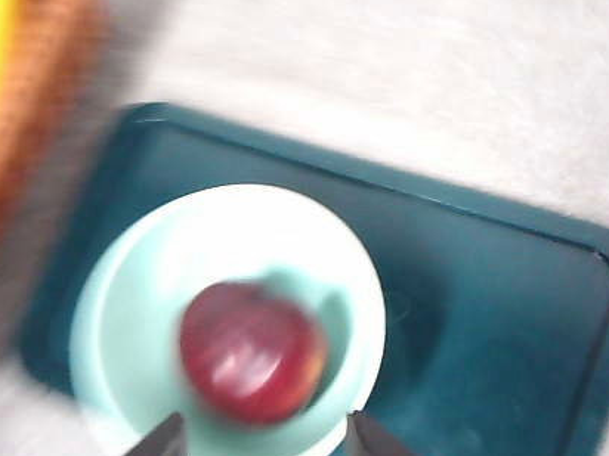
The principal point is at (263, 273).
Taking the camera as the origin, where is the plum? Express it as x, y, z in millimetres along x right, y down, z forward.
(-4, 29, 251)

